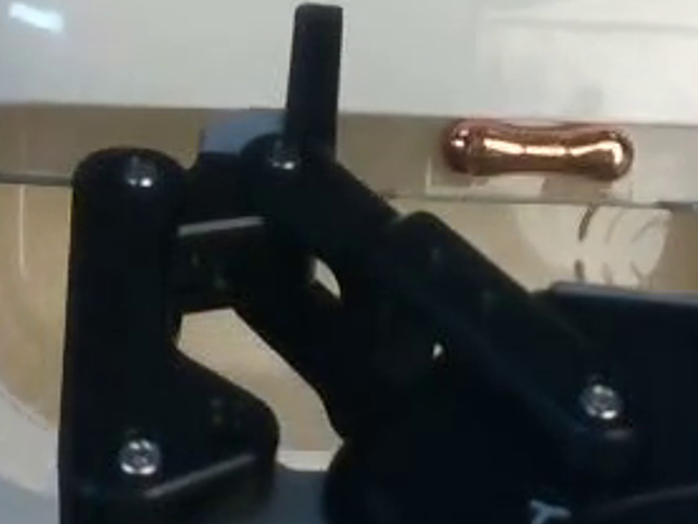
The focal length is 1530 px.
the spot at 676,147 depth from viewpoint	13.8 inches
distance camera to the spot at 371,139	13.6 inches
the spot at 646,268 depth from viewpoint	24.2 inches
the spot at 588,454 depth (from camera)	5.2 inches
